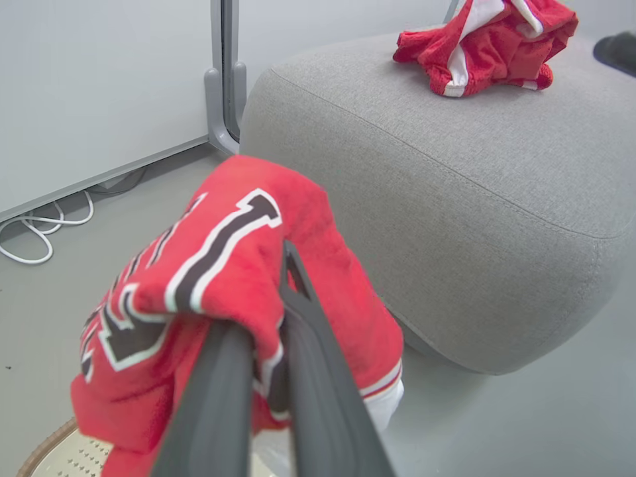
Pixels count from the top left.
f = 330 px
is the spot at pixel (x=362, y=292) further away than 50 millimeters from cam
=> Yes
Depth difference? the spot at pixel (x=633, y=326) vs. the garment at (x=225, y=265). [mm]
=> Approximately 632 millimeters
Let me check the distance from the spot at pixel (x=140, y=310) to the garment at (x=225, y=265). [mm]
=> Approximately 23 millimeters
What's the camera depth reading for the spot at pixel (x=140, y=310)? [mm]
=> Approximately 70 millimeters
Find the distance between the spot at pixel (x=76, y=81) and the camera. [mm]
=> Approximately 511 millimeters
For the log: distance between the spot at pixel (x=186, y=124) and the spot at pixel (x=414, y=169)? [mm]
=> Approximately 594 millimeters
